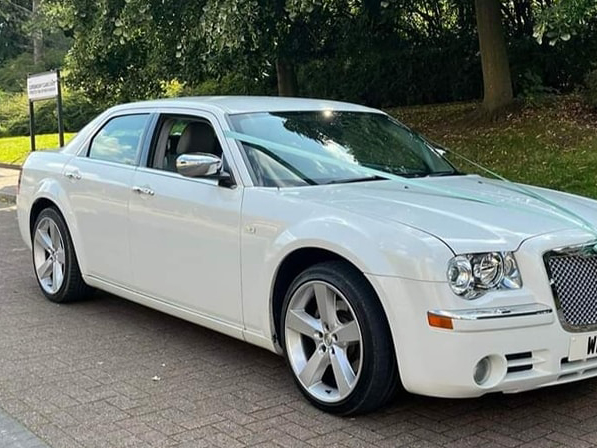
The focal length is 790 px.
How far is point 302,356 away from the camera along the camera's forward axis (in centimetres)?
441

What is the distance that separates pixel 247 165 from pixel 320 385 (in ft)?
4.68

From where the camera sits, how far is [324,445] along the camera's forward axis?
151 inches

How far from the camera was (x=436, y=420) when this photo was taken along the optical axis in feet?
13.5

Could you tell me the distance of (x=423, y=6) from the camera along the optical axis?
18.6 meters

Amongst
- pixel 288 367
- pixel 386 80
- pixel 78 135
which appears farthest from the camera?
pixel 386 80

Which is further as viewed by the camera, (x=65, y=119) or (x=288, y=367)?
(x=65, y=119)

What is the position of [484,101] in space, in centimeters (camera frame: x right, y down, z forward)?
(343, -226, 1436)

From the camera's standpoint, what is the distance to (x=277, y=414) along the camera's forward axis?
4263 millimetres

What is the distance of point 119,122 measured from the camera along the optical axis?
6263mm

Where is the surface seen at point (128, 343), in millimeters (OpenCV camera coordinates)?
(-1206, 849, 5637)

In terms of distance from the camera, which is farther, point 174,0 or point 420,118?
point 420,118

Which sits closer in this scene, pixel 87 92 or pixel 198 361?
pixel 198 361

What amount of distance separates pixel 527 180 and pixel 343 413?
746 centimetres

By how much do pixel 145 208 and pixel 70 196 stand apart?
3.91 feet

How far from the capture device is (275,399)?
4494 millimetres

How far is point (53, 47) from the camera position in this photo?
44.7 m

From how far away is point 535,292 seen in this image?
12.2 ft

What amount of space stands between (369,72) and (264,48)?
5646mm

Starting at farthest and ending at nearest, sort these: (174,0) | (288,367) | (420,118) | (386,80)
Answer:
(386,80) > (420,118) > (174,0) > (288,367)

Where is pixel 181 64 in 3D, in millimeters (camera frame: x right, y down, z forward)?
(-2276, -3108, 15412)

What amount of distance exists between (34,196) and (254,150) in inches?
110

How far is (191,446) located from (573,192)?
24.0 ft
